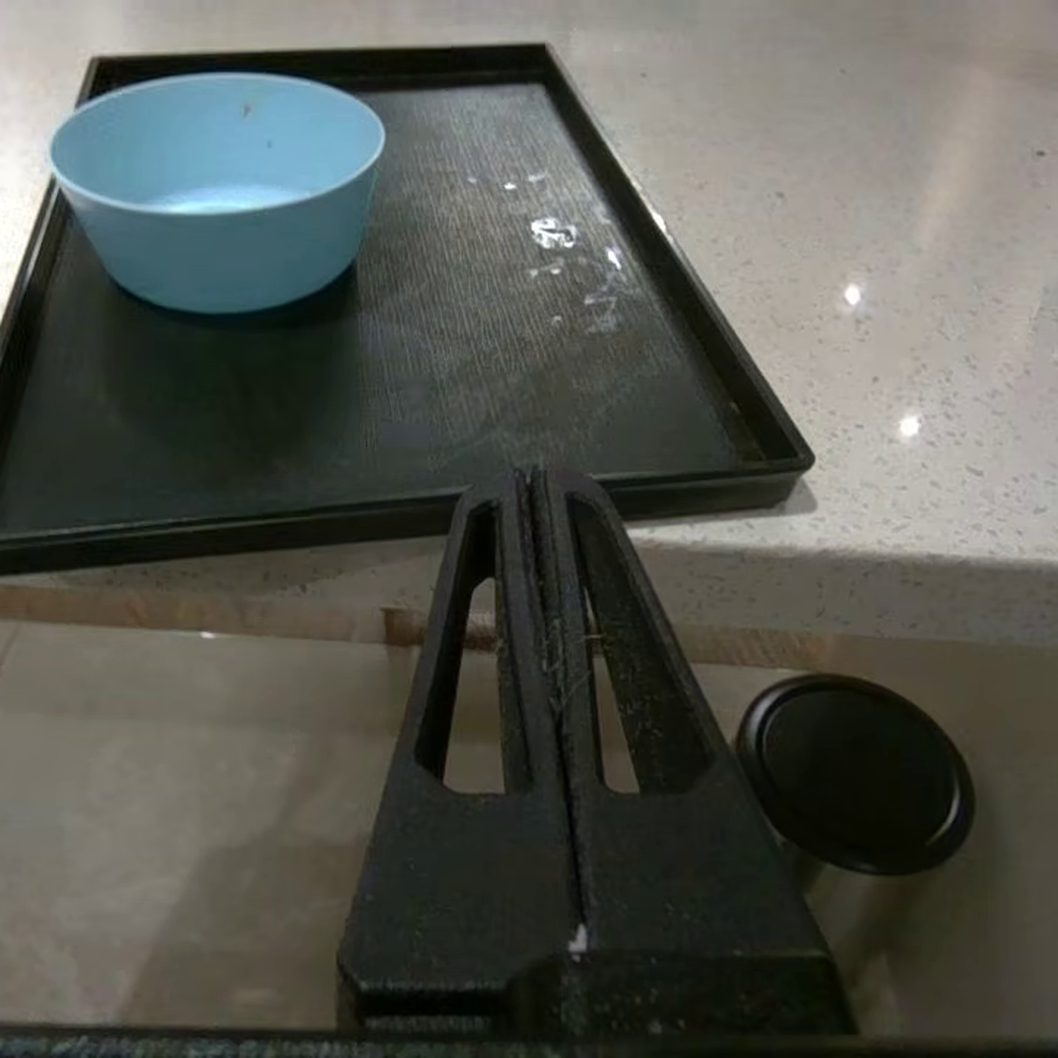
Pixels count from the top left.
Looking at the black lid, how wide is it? 210 millimetres.
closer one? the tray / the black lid The tray.
